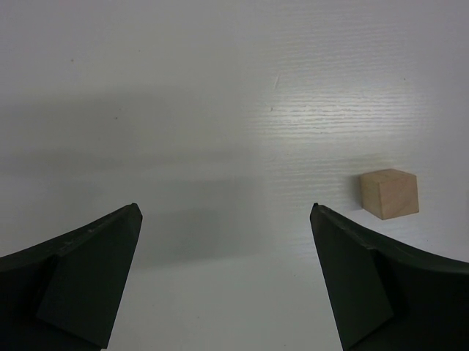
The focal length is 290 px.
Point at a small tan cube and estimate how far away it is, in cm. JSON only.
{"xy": [390, 194], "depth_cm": 20.9}
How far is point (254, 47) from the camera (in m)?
0.213
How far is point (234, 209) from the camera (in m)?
0.235
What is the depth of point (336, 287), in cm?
11.5
